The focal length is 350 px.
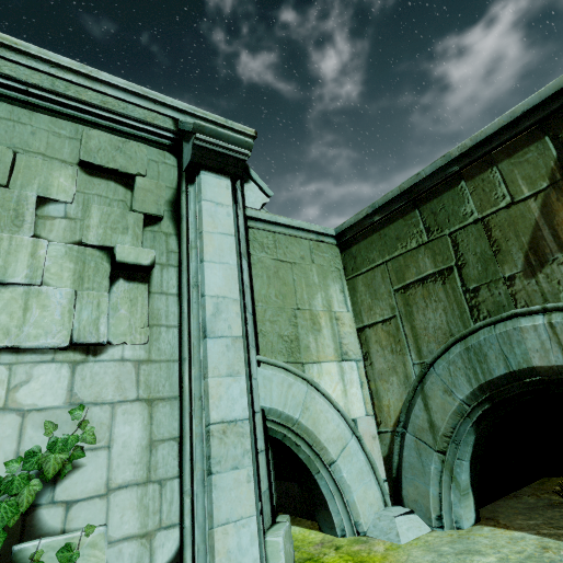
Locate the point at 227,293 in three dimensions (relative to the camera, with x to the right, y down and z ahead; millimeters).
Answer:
(-684, 129, 4398)

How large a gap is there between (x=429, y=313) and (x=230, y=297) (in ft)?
9.80

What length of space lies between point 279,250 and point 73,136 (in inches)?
135

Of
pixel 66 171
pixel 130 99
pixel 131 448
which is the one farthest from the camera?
pixel 130 99

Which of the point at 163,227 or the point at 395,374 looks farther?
the point at 395,374

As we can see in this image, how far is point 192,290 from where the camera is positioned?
430cm

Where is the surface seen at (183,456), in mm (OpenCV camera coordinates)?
(-1006, 1770, 3688)

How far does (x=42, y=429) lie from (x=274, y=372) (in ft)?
8.97

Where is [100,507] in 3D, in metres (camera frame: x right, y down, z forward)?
(-1.67, 2.06, 3.33)

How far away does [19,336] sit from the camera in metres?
3.30

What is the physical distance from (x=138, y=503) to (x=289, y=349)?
8.90ft

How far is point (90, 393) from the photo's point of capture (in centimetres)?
356

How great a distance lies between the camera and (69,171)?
4.14 metres

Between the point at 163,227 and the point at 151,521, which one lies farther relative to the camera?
the point at 163,227

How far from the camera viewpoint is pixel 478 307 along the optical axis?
4.74 meters

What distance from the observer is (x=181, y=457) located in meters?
3.80

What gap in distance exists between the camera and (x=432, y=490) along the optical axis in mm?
4939

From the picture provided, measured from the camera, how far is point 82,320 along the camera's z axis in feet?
11.8

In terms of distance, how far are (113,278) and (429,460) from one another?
15.6 feet

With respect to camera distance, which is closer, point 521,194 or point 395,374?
point 521,194

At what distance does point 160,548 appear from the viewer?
11.5 ft

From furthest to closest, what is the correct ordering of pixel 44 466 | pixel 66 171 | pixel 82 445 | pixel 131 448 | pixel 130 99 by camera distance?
pixel 130 99 > pixel 66 171 > pixel 131 448 > pixel 82 445 > pixel 44 466

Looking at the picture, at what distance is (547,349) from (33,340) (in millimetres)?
5330
